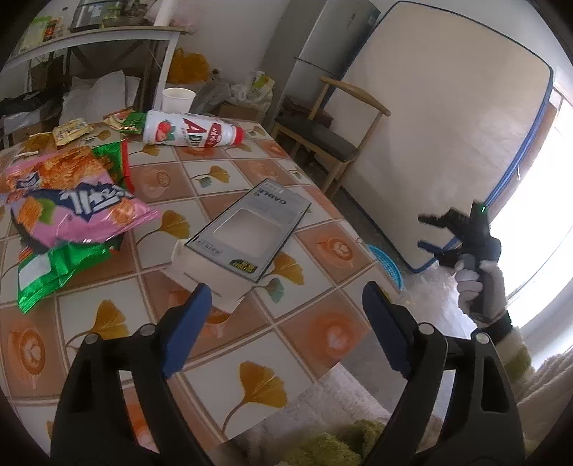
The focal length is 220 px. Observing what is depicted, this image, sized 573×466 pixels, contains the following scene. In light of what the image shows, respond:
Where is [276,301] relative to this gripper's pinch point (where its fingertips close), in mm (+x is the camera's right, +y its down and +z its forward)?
(-10, 39, 85)

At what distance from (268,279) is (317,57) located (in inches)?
73.76

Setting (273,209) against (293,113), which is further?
(293,113)

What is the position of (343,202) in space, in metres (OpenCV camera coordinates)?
(0.391, -0.181, 1.484)

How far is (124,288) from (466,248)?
47.3 centimetres

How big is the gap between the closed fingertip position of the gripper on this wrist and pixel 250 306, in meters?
0.087

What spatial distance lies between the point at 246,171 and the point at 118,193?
25.4cm

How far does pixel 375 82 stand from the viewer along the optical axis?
4.152 ft

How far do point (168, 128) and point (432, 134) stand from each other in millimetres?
1366

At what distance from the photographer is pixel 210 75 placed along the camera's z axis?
1.489 m

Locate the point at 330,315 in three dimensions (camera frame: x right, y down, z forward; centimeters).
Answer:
(4.7, 9.5, 22.4)

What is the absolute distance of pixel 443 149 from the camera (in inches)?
39.24

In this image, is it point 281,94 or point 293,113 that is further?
point 281,94

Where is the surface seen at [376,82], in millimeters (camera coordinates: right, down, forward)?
(656, -1076, 1261)

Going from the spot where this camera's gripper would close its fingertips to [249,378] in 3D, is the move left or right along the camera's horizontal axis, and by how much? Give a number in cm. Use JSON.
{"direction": "left", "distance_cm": 3.1}

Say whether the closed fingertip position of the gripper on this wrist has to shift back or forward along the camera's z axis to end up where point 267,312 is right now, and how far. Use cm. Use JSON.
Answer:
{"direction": "forward", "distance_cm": 7.1}

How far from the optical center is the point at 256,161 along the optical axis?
1.368 ft

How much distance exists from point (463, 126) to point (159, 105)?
156.6cm

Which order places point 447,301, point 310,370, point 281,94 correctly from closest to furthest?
1. point 310,370
2. point 447,301
3. point 281,94

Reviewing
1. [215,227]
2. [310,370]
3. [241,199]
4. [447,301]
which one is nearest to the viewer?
[310,370]

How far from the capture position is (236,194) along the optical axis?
31.6 centimetres

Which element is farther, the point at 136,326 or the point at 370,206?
the point at 370,206

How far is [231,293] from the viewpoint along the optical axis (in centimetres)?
17.9

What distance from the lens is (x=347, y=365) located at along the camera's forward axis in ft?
2.161

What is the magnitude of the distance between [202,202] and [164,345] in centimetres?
23.8

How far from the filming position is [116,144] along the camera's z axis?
211mm

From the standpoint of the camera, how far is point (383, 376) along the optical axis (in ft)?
2.147
